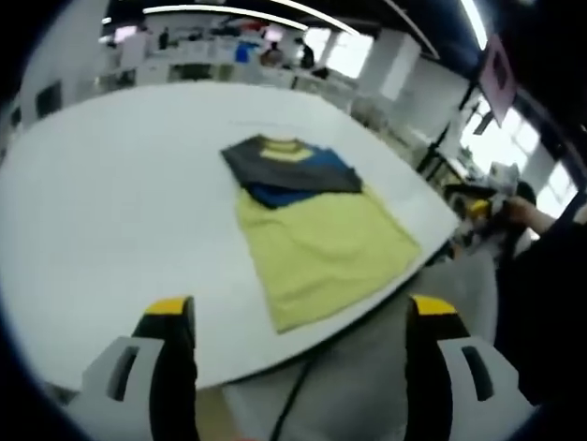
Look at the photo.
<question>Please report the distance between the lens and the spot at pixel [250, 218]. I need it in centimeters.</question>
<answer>30.7 cm</answer>
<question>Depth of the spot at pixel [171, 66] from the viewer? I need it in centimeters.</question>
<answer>139.7 cm</answer>
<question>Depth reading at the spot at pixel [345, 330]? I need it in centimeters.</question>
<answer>23.7 cm</answer>
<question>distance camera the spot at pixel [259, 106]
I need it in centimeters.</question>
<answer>69.7 cm</answer>
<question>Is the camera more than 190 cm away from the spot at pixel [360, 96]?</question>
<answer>Yes</answer>
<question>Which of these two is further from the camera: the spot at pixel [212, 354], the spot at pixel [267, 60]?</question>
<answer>The spot at pixel [267, 60]</answer>
